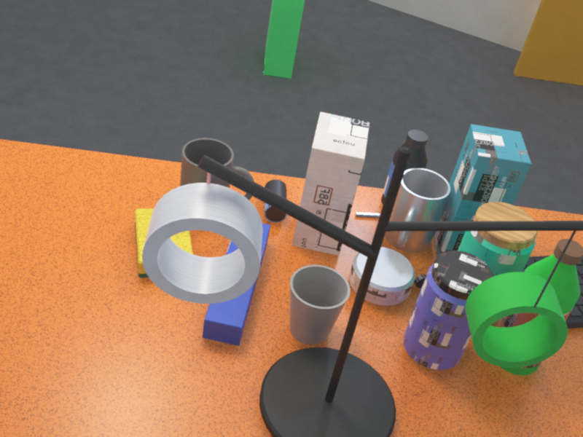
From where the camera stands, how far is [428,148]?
2827 millimetres

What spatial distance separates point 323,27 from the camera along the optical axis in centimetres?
348.2

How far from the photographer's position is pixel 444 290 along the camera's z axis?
0.84 m

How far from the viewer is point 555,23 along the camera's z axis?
3.23m

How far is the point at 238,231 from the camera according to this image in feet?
2.04

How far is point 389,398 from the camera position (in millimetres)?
855

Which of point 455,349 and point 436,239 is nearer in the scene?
point 455,349

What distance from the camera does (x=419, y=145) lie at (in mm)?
1074

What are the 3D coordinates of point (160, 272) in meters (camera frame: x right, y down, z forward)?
(-0.115, 0.048, 0.655)

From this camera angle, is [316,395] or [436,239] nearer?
[316,395]

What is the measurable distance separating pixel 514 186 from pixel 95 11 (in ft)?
8.83

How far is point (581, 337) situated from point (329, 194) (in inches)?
15.35

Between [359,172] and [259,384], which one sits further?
[359,172]

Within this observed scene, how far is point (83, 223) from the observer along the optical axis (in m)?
1.02

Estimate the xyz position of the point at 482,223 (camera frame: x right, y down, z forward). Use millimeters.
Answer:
(170, 5, 665)

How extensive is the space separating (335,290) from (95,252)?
322 millimetres

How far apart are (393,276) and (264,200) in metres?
0.38
